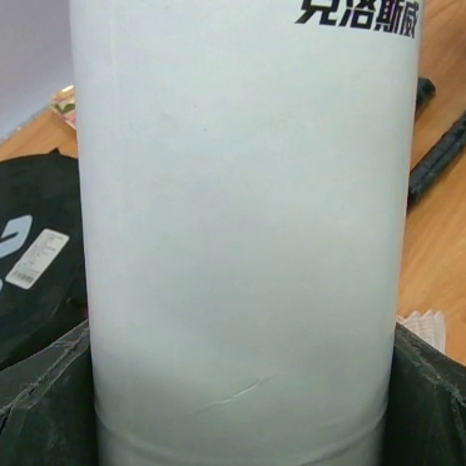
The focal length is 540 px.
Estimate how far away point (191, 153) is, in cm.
8.1
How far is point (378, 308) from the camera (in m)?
0.098
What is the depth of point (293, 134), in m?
0.080
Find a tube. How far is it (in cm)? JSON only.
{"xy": [247, 204], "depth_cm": 8.2}
